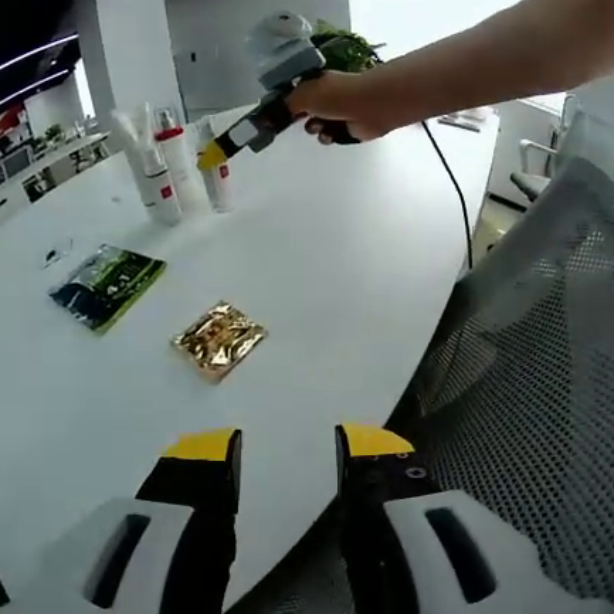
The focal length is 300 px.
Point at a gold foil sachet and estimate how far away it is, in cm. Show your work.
Location: (219, 339)
Opposite edges: (194, 363), (244, 313)
Apparent size = √((244 − 194)² + (363 − 313)²) = 71 px
Real size ≈ 6.1 cm
Depth = focal length × real size ÷ apparent size = 300 × 6.1 ÷ 71 = 25.8 cm
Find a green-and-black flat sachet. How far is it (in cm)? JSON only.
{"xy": [108, 282], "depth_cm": 31.9}
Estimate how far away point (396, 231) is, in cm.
34.1
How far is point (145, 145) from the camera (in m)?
0.334
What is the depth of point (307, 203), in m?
0.407
